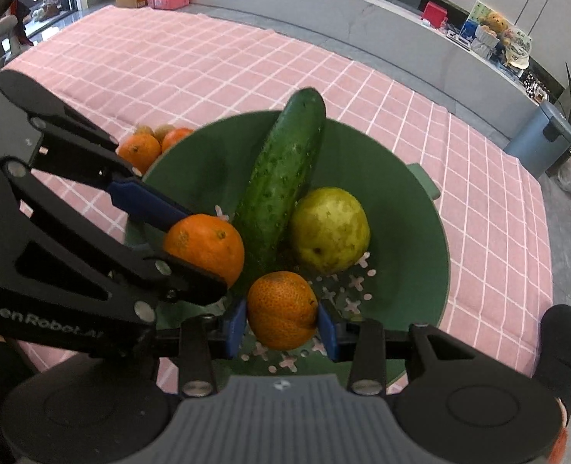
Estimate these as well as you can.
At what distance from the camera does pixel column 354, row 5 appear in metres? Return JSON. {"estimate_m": 1.150}
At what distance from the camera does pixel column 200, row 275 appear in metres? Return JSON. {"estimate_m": 0.116}
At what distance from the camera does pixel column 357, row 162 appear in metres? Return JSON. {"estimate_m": 0.215}
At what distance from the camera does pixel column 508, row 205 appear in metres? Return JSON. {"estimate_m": 0.324}
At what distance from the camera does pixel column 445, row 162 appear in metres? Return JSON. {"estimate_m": 0.334}
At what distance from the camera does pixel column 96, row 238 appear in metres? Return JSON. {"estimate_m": 0.073}
